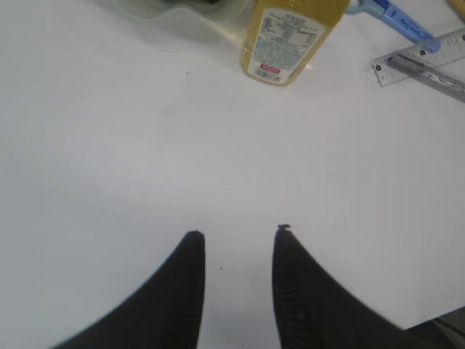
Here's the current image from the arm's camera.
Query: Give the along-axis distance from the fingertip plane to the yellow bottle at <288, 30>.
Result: Around 161 mm to go.
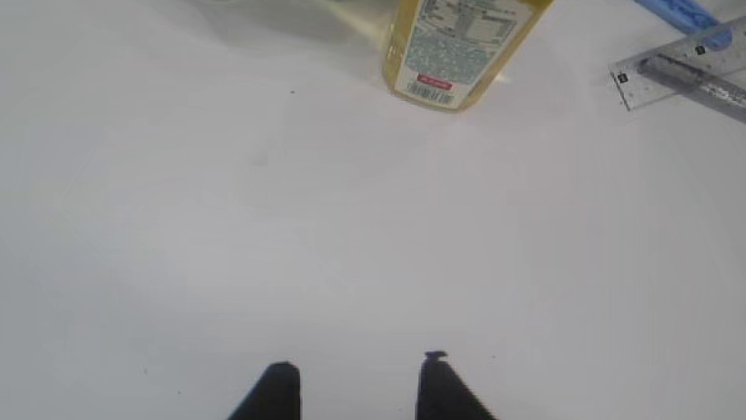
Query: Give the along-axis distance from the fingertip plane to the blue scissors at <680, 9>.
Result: Around 283 mm to go.
